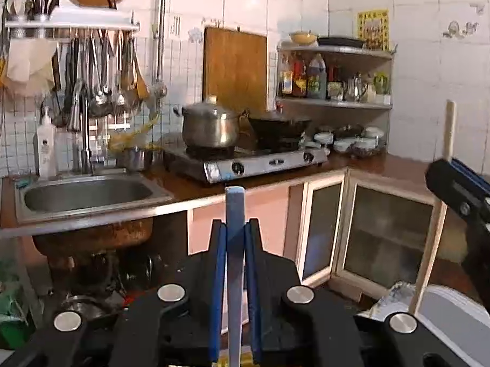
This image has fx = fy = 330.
The estimated width of the pot near (211, 125) is 0.8 feet.
